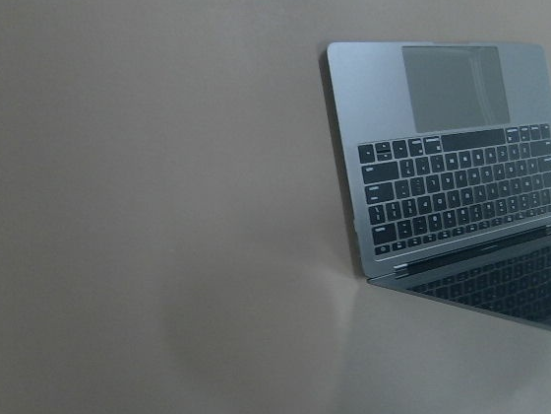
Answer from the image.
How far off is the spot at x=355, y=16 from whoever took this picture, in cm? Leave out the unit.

43.0

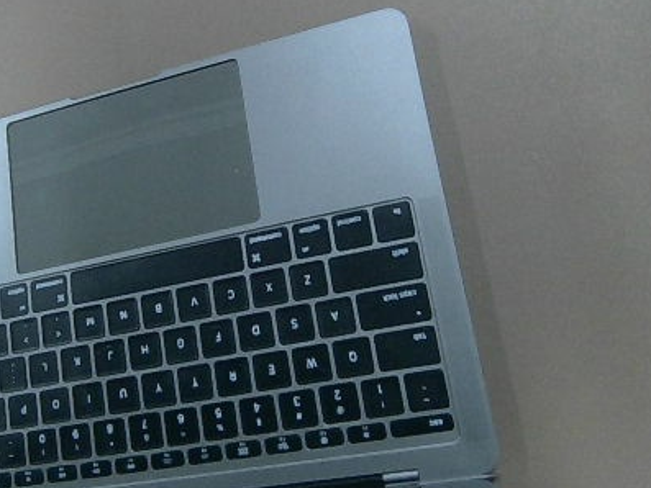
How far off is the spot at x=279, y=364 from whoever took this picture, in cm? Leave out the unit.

34.6

